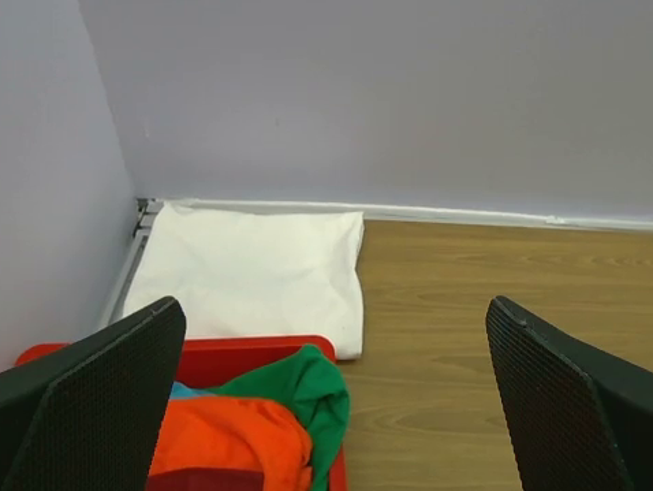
1. Taking 0.3 metres as the threshold, is point (x=276, y=110) beyond it from the camera? Return a boolean.
true
2. Taking 0.3 metres as the threshold, is point (x=258, y=272) beyond it from the camera? Return a boolean.
true
3. Taking 2 metres as the threshold, is point (x=305, y=216) beyond it from the camera? Return a boolean.
false
4. Taking 0.26 metres as the threshold, is point (x=612, y=66) beyond it from the camera? Return a boolean.
true
5. Taking 0.098 metres as the threshold, is point (x=648, y=408) beyond it from the camera? Return a boolean.
false
